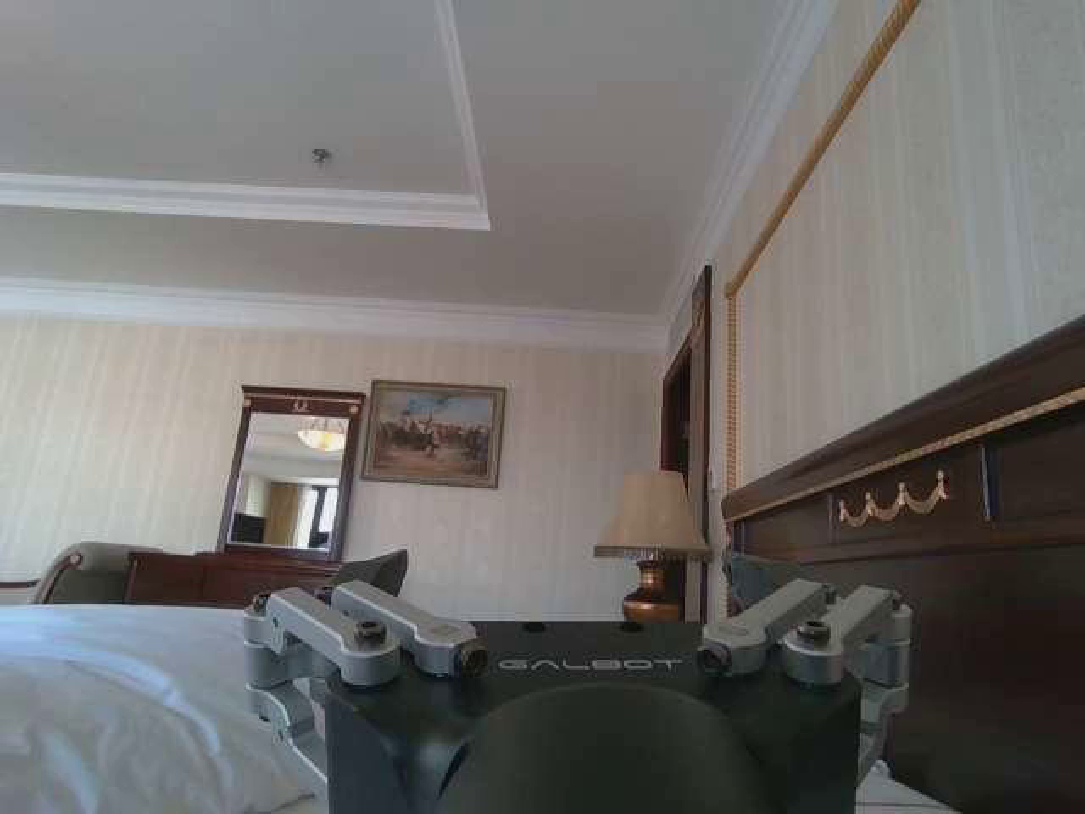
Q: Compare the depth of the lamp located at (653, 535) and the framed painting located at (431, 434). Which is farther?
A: The framed painting
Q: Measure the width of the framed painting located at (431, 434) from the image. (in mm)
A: 787 mm
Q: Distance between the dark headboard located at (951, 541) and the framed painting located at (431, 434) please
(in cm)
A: 321.7 cm
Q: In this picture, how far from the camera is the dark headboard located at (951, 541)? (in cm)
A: 87.9 cm
